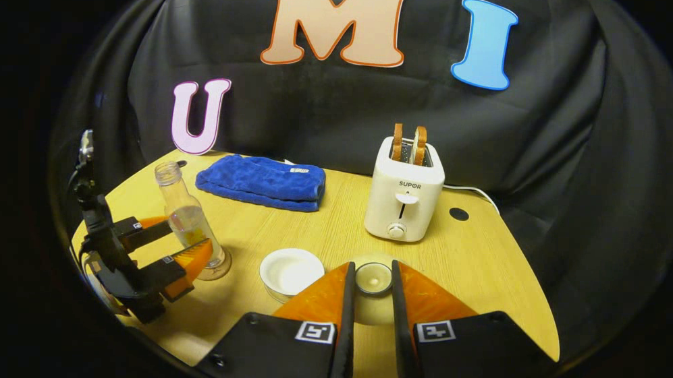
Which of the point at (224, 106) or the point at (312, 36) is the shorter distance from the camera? point at (312, 36)
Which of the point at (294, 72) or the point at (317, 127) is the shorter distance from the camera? point at (294, 72)
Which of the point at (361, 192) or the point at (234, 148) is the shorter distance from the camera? point at (361, 192)
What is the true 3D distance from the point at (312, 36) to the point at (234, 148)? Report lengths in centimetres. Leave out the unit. 48.8
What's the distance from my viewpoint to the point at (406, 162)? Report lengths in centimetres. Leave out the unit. 41.6
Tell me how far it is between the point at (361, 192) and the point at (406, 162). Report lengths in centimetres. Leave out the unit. 18.2
